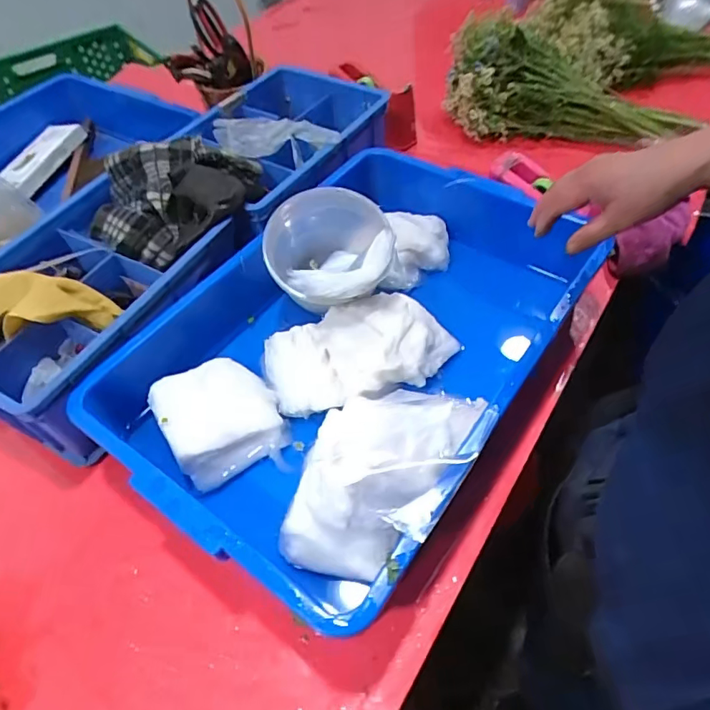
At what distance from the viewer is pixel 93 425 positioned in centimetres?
54.8

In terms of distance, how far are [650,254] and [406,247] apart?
1.203 feet

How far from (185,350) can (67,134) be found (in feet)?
2.282

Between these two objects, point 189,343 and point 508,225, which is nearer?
point 189,343

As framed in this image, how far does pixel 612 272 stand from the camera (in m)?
0.760

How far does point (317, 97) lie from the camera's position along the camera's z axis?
0.883 meters

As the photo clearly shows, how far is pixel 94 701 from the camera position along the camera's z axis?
1.629 feet

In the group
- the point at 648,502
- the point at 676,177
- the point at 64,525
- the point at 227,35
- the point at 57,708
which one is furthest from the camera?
the point at 227,35

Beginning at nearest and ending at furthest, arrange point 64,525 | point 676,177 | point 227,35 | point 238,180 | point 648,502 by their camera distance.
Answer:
1. point 648,502
2. point 676,177
3. point 64,525
4. point 238,180
5. point 227,35

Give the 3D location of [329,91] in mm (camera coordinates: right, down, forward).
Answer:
(-43, -449, 878)

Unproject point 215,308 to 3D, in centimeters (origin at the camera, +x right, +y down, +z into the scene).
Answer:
(-19.0, -6.4, 70.0)

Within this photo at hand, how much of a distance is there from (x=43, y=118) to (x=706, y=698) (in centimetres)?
133.0

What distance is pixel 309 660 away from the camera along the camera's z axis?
1.640ft

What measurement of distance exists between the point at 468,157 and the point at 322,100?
354mm

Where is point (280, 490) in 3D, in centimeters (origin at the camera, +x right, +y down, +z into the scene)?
(-8.6, 15.8, 59.8)

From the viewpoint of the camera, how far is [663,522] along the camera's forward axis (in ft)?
0.735

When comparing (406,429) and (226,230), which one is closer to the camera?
(406,429)

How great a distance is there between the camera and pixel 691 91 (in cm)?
115.1

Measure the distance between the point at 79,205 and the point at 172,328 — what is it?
0.867 ft

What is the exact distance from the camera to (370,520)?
50.9 cm

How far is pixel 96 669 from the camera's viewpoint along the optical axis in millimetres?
516

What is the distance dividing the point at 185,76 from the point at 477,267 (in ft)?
2.181

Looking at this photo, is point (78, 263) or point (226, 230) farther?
point (78, 263)
